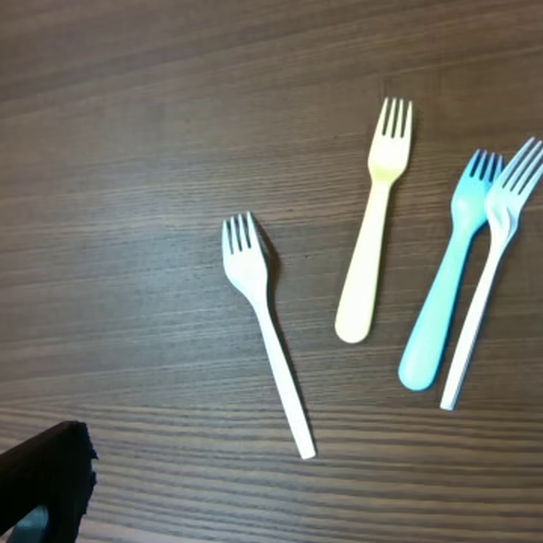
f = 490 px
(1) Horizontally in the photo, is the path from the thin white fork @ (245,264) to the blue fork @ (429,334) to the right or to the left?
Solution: right
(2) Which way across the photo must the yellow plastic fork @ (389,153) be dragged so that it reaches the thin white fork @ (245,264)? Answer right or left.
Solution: left
